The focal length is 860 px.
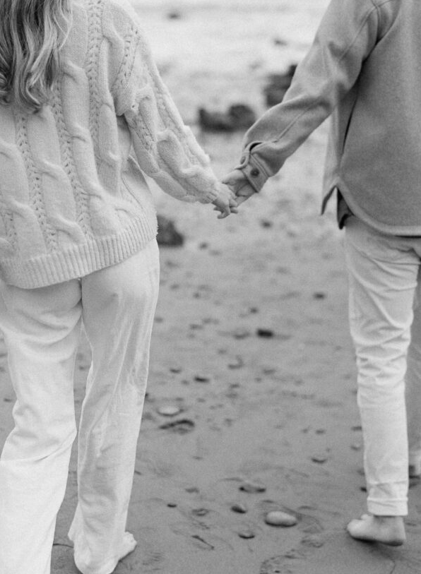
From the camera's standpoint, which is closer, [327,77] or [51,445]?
[51,445]

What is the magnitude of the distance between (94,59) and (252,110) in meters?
8.79

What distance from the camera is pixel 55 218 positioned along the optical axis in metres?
2.30

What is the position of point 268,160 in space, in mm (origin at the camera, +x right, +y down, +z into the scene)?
(212, -460, 3141)

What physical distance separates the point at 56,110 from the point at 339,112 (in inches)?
47.4

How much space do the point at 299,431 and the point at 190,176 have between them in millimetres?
1689

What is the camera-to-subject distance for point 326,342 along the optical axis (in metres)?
4.89

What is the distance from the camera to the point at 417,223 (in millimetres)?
2914

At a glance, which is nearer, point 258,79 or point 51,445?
point 51,445

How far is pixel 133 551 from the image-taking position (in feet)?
9.66

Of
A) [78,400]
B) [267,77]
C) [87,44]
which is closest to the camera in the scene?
[87,44]

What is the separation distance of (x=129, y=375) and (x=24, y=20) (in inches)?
41.8

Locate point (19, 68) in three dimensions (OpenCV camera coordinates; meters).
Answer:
(-0.47, -0.54, 2.12)

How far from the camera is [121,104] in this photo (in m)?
2.31

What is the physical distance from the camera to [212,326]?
5075 millimetres

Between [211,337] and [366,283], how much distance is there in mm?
1995

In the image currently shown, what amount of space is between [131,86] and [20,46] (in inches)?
12.4

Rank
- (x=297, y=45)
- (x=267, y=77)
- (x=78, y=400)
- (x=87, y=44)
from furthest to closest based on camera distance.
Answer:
1. (x=297, y=45)
2. (x=267, y=77)
3. (x=78, y=400)
4. (x=87, y=44)

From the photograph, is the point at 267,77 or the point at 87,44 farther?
the point at 267,77

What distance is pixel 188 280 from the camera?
5.80 metres

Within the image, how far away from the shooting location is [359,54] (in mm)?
2837

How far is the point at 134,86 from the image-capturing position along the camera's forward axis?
2301 mm

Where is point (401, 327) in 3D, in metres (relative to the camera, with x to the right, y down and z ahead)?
(0.67, 0.14, 3.02)
